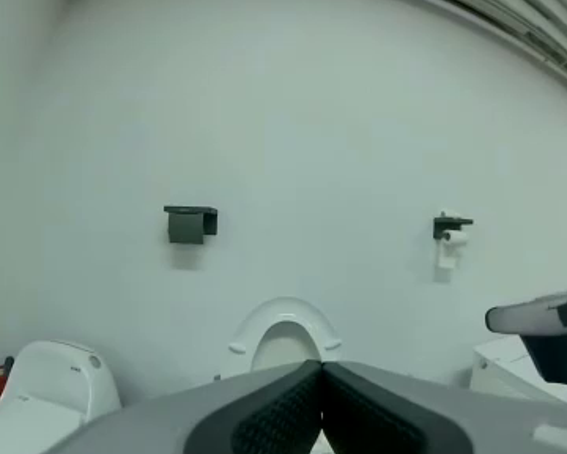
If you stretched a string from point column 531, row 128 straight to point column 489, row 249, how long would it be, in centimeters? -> approx. 101.3 centimeters
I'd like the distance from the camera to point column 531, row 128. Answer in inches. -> approx. 41.6 inches
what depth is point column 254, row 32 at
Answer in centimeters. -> approx. 100.8 centimeters
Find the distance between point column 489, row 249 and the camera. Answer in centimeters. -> approx. 98.8 centimeters
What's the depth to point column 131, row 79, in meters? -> approx. 0.973 meters
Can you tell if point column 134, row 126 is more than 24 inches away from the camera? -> yes
